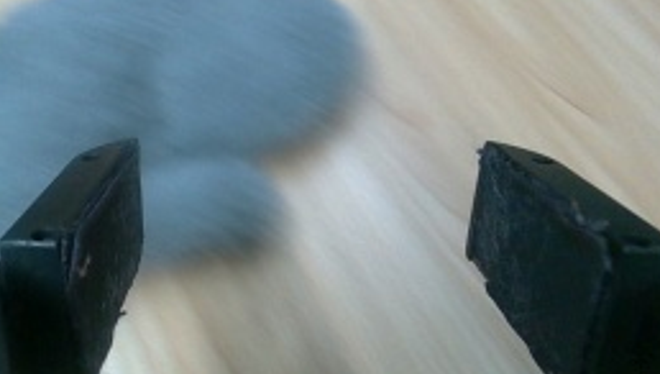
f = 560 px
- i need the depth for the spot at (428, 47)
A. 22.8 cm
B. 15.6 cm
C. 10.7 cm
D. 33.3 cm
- A
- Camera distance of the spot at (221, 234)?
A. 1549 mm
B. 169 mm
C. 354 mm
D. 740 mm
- B
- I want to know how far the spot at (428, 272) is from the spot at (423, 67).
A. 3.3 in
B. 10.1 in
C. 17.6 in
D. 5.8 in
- A
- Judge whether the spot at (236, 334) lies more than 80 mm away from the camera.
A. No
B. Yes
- B
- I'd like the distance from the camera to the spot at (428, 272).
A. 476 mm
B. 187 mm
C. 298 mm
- B
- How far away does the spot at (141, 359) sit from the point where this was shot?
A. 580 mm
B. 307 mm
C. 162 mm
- C
